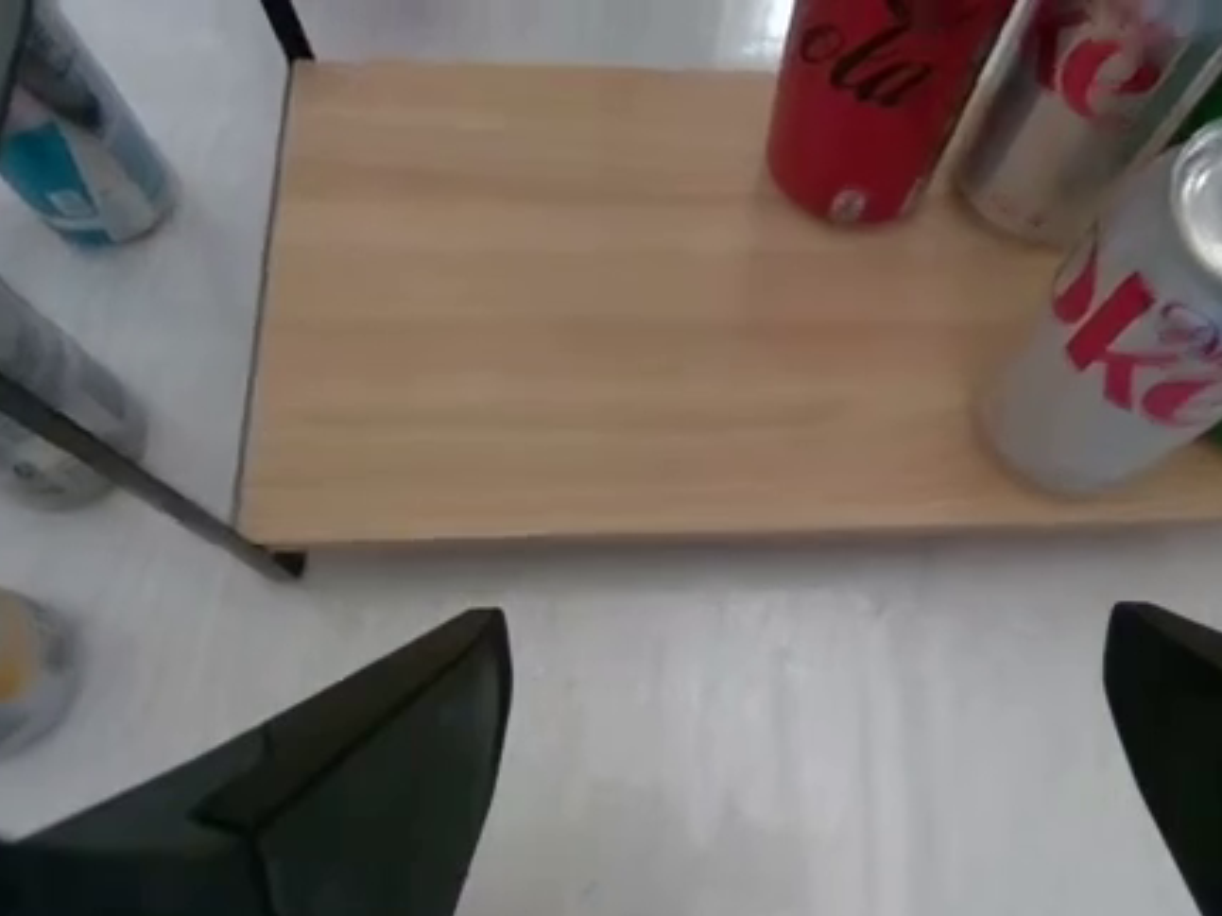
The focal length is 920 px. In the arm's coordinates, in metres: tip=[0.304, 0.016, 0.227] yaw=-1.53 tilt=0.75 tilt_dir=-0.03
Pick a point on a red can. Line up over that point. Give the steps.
Red can: at (883, 55)
Going straight down, the gripper lands at: (705, 807)
Error right in the picture ≈ 0.043 m
Error up in the picture ≈ 0.200 m
Picture right, in the arm's axes = (cos(yaw), sin(yaw)) = (cos(-1.53), sin(-1.53)) = (0.041, -0.999)
Picture up, in the arm's axes = (-sin(yaw), cos(yaw)) = (0.999, 0.041)
Move = error right × picture right + error up × picture up = 0.043 × (0.041, -0.999) + 0.200 × (0.999, 0.041) = (0.202, -0.035) m
Target = tip + move = (0.304, 0.016) + (0.202, -0.035) = (0.506, -0.019) m
Length of the move = √(0.202² + (-0.035)²) = 0.205 m
Lined up before moving (within 0.02 m)? 0.205 ≥ 0.02, so no
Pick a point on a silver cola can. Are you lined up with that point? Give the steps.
Silver cola can: at (1115, 69)
Going straight down, the gripper lands at: (705, 807)
Error right in the picture ≈ 0.113 m
Error up in the picture ≈ 0.201 m
Picture right, in the arm's axes = (cos(yaw), sin(yaw)) = (cos(-1.53), sin(-1.53)) = (0.041, -0.999)
Picture up, in the arm's axes = (-sin(yaw), cos(yaw)) = (0.999, 0.041)
Move = error right × picture right + error up × picture up = 0.113 × (0.041, -0.999) + 0.201 × (0.999, 0.041) = (0.205, -0.105) m
Target = tip + move = (0.304, 0.016) + (0.205, -0.105) = (0.509, -0.089) m
Length of the move = √(0.205² + (-0.105)²) = 0.230 m
Lined up (within 0.02 m)? 0.230 ≥ 0.02, so no
